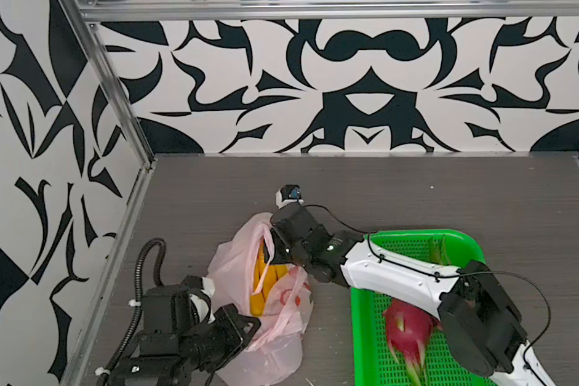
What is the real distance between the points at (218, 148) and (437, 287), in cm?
86.4
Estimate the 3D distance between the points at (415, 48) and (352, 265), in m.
0.596
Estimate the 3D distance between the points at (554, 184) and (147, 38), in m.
1.047
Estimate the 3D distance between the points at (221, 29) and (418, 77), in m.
0.462
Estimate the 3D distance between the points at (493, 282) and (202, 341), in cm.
41.8
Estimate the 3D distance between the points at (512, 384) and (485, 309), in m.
0.101
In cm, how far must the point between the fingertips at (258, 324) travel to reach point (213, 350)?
13.2
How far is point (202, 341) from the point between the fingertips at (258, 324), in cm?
14.7
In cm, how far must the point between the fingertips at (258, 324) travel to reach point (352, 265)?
23.5
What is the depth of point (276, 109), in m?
1.178
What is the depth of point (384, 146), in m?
1.267
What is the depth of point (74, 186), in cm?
97.3
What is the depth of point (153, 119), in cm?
119.5
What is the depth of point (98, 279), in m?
1.063
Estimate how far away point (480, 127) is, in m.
1.239
